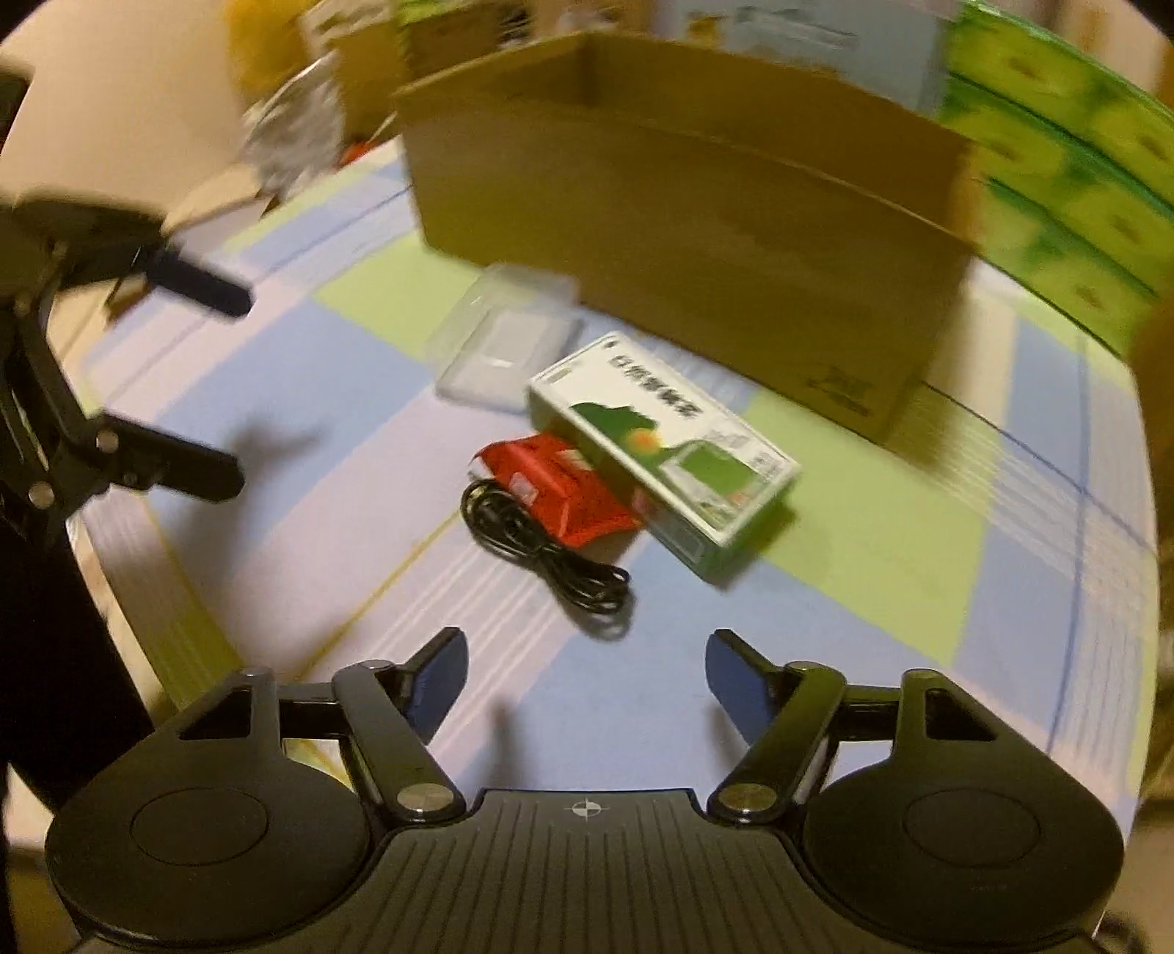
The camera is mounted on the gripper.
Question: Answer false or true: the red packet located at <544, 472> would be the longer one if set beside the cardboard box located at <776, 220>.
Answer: False

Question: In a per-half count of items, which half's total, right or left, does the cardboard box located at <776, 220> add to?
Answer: Right

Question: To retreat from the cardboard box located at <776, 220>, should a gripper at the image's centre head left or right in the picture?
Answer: Left

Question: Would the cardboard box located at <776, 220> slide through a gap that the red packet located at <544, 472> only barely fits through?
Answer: No

